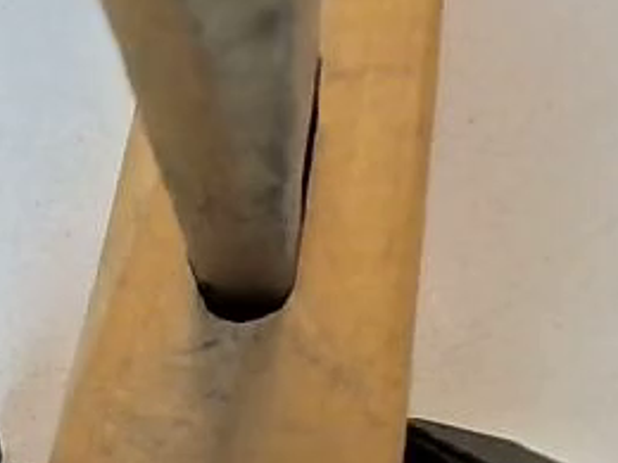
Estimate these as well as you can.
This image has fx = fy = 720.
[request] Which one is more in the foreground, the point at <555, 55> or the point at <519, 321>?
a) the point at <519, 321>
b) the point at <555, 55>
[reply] a) the point at <519, 321>
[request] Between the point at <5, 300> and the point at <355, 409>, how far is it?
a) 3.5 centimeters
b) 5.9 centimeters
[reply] b) 5.9 centimeters
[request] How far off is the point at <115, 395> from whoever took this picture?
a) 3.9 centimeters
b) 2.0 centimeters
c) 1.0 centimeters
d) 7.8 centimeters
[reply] d) 7.8 centimeters
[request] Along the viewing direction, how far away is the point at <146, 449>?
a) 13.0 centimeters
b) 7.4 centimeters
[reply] b) 7.4 centimeters
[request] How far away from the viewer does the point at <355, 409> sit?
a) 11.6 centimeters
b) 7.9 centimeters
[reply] b) 7.9 centimeters
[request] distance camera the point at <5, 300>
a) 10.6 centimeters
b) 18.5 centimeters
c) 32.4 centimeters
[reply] a) 10.6 centimeters
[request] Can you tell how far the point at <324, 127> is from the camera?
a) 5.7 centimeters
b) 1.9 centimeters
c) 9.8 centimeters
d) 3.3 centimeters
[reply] c) 9.8 centimeters
